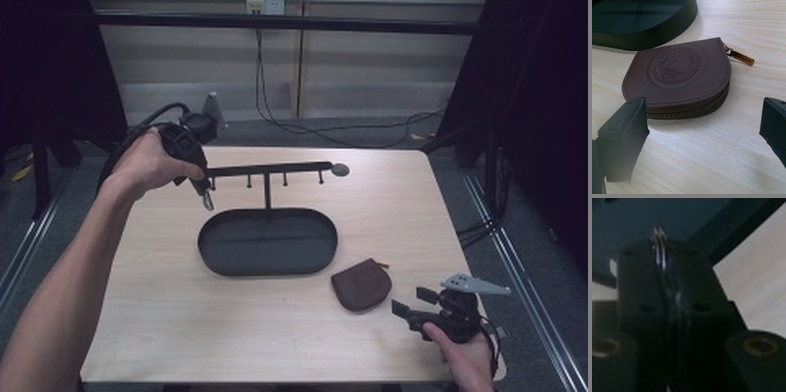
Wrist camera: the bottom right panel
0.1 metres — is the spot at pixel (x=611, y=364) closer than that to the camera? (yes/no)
Yes.
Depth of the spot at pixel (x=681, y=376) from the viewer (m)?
0.086 metres.
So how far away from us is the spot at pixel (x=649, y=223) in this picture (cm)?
30.5 centimetres.
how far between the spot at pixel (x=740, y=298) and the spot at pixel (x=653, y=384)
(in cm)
24.9 centimetres.
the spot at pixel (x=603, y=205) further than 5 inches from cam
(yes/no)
Yes.
